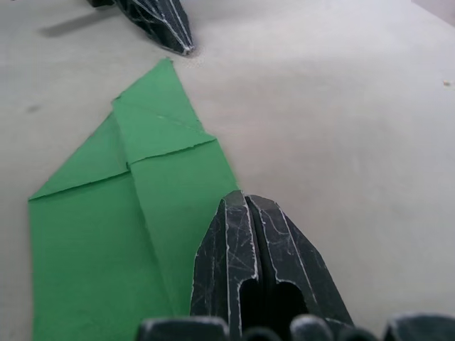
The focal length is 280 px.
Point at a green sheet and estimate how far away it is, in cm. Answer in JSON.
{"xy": [121, 218], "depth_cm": 9.6}
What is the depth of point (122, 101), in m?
0.127
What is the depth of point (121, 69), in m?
0.140
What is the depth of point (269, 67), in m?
0.146
